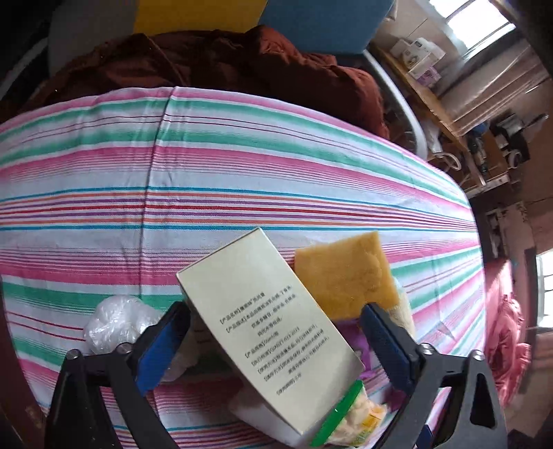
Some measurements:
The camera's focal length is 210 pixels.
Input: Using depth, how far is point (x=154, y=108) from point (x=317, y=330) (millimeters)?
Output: 233 mm.
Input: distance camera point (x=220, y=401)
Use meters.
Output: 0.12 m.
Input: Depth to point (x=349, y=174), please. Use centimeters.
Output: 23 cm.
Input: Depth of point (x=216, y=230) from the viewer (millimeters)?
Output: 155 mm.
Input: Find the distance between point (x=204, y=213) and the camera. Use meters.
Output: 0.15 m.
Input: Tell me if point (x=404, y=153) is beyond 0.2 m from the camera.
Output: Yes.
